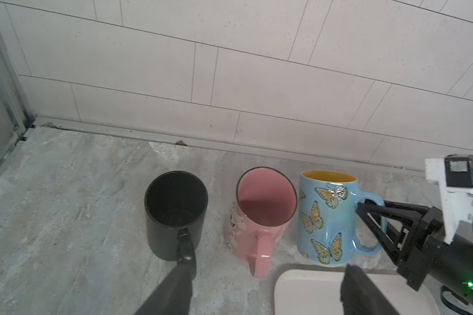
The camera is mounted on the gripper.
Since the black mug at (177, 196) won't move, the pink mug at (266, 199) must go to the left in the image to meet it.
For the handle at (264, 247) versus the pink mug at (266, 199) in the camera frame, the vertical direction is down.
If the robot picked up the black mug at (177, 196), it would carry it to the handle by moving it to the right in the frame.
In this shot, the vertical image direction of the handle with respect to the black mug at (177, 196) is down.
